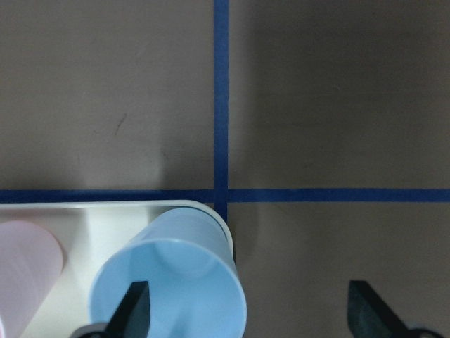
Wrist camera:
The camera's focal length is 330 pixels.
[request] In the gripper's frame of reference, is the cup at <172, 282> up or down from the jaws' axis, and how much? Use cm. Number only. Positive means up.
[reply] -3
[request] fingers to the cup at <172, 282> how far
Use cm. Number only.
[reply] 9
